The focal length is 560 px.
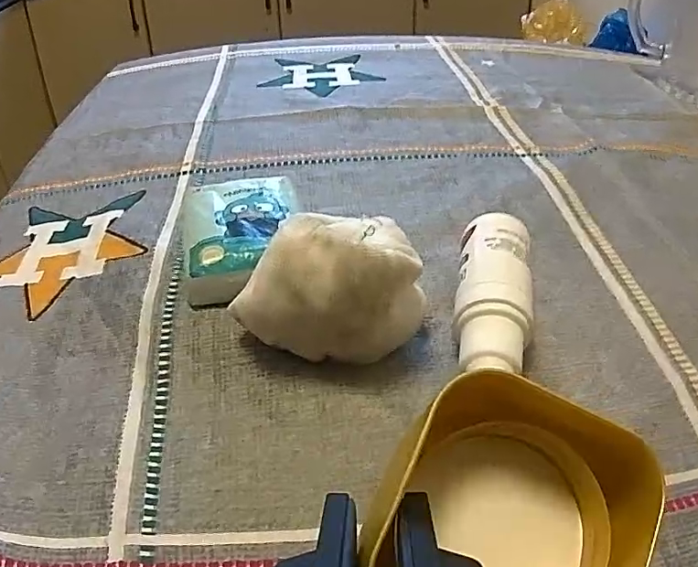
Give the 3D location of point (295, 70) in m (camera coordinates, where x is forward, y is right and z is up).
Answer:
(0.472, -0.048, 0.189)

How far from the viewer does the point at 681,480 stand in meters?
0.159

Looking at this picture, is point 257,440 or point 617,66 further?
point 617,66

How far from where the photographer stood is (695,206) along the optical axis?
0.301 metres

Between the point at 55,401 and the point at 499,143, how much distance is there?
0.978 feet

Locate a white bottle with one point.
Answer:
(496,292)

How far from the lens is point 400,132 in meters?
0.363

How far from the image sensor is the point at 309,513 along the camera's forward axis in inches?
6.22

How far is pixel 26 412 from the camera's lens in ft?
0.611

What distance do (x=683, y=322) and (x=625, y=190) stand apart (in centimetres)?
11.6

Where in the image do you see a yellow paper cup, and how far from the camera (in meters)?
(528, 516), 0.126 meters

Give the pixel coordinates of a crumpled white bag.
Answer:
(331, 296)

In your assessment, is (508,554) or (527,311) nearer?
(508,554)

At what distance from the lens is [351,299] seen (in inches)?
7.02

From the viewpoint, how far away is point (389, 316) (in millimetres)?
189

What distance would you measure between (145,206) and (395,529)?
246 millimetres

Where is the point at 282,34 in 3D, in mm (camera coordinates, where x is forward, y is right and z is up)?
(1460, -190, 702)

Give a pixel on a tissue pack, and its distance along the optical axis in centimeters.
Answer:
(235, 237), 23.2 centimeters

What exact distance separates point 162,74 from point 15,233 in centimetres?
26.2

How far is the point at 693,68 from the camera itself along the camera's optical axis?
455mm
